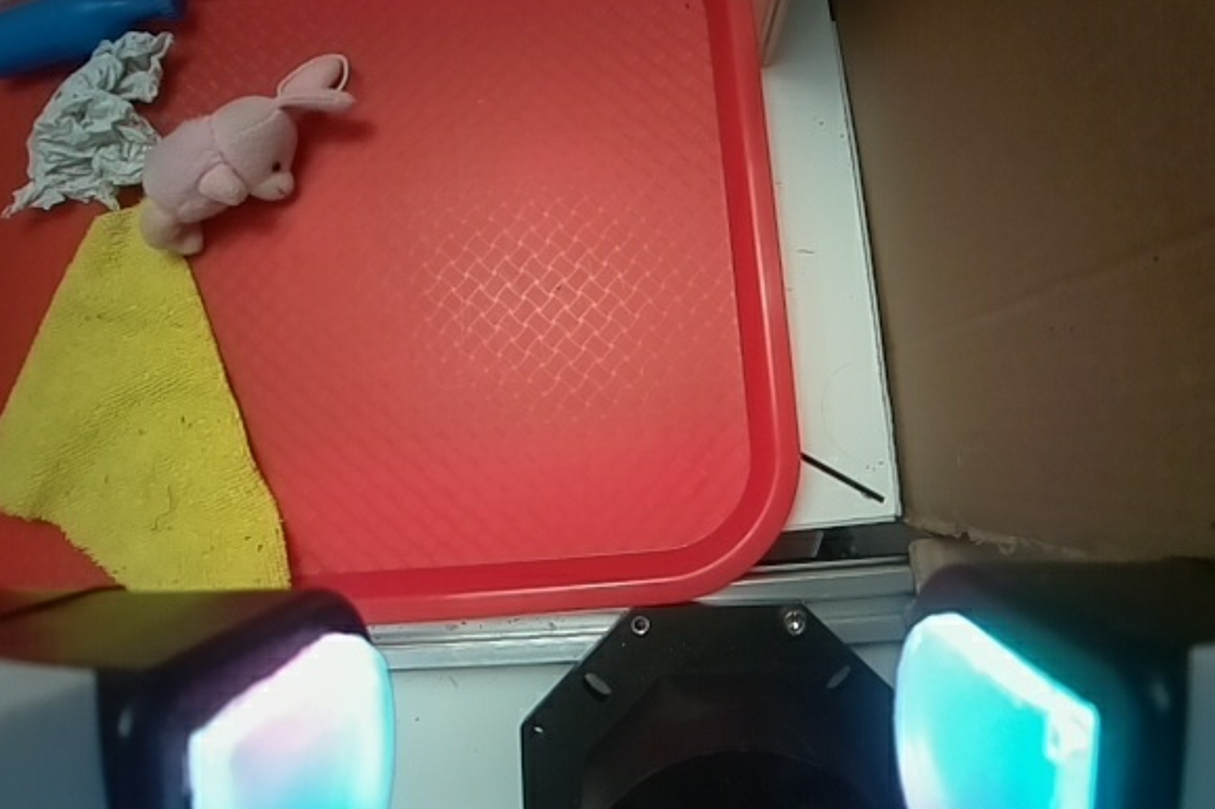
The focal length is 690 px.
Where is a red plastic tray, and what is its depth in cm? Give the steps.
Position in the image: (501, 336)
Endpoints: (204, 295), (776, 231)
Span in pixels = sqrt((776 - 204)**2 + (295 - 231)**2) = 576 px
Actual span ~ 25.1 cm
Depth = focal length * actual span / span in pixels = 690 * 25.1 / 576 = 30.1 cm
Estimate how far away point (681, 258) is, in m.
0.297
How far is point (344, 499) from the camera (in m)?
0.294
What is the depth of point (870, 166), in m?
0.294
